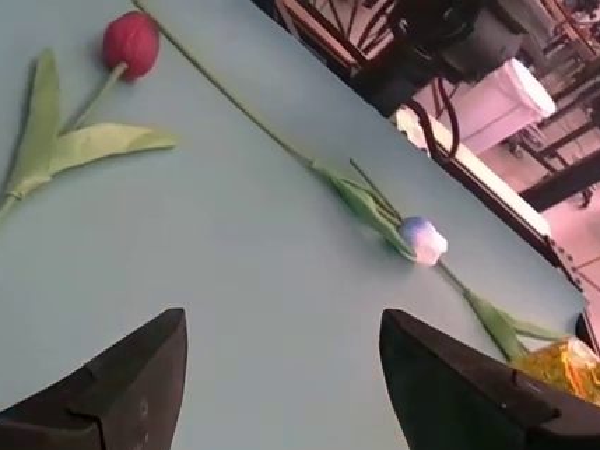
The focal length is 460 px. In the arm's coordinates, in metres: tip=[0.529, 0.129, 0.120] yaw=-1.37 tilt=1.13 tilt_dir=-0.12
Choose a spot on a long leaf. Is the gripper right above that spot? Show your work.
Long leaf: at (108, 139)
Going straight down, the gripper lands at: (111, 446)
Gap right in the picture ≈ -0.039 m
Gap up in the picture ≈ 0.148 m
Picture right, in the arm's axes = (cos(yaw), sin(yaw)) = (cos(-1.37), sin(-1.37)) = (0.199, -0.980)
Picture up, in the arm's axes = (-sin(yaw), cos(yaw)) = (0.980, 0.199)
Move = gap right · picture right + gap up · picture up = -0.039 · (0.199, -0.980) + 0.148 · (0.980, 0.199) = (0.137, 0.068) m
New position = tip + move = (0.529, 0.129) + (0.137, 0.068) = (0.666, 0.197) m
Distance to move = √(0.137² + 0.068²) = 0.153 m
Lined up (within 0.02 m)? 0.153 ≥ 0.02, so no
